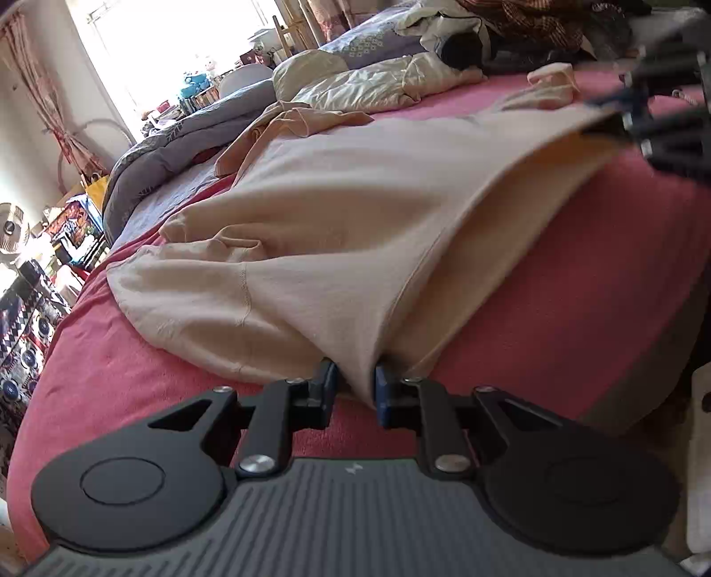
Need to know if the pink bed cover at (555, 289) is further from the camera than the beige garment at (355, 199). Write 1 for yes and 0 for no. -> 0
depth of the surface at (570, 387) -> 12.3 centimeters
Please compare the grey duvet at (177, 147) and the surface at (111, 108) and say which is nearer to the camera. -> The grey duvet at (177, 147)
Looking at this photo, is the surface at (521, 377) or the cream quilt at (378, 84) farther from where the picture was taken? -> The cream quilt at (378, 84)
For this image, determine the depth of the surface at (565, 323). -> 14.3 centimeters
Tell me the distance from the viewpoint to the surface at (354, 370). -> 14.2 centimeters
